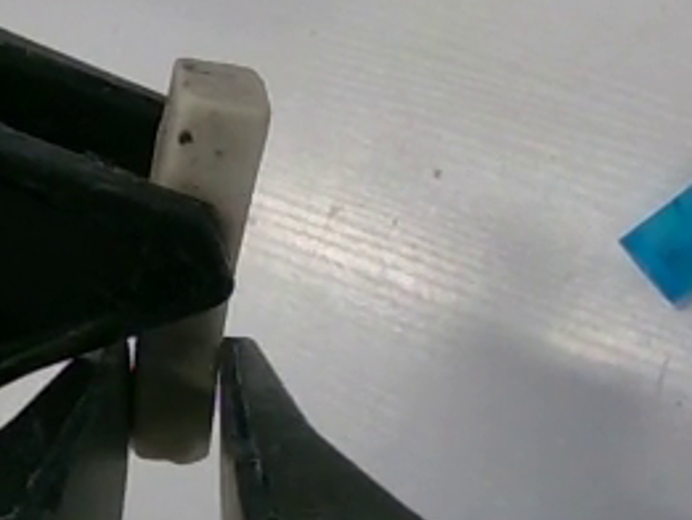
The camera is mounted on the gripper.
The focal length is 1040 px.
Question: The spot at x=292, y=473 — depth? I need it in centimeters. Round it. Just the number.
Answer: 9

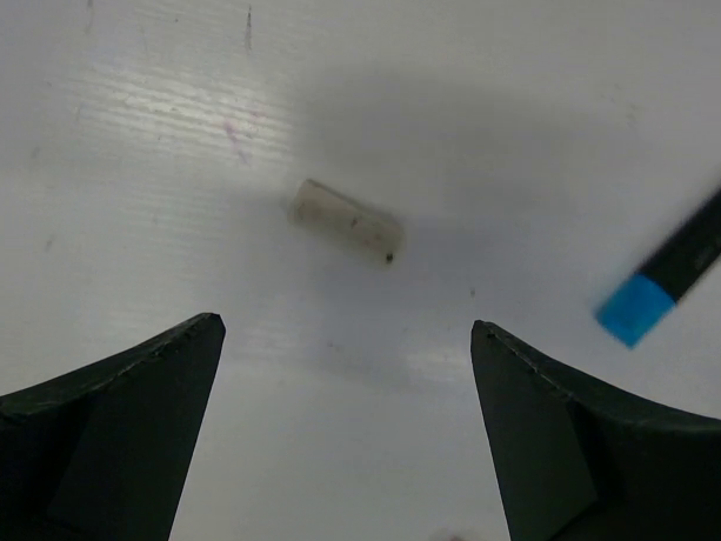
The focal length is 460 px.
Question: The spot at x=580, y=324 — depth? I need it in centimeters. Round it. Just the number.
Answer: 25

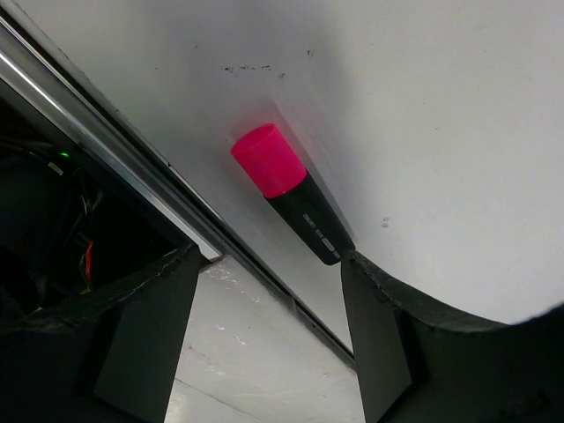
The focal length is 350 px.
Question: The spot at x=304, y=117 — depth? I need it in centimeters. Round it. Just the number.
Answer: 17

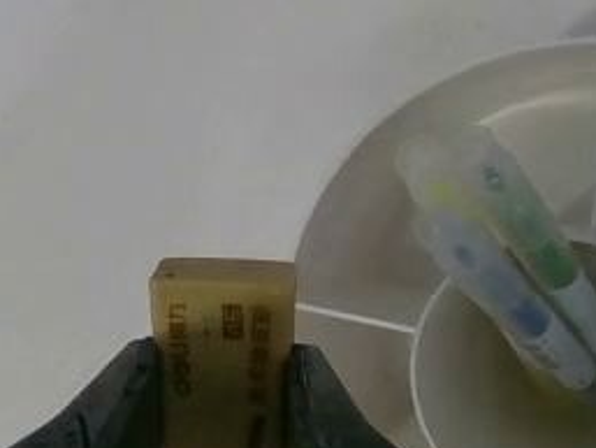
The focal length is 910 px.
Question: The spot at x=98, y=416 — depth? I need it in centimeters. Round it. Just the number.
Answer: 11

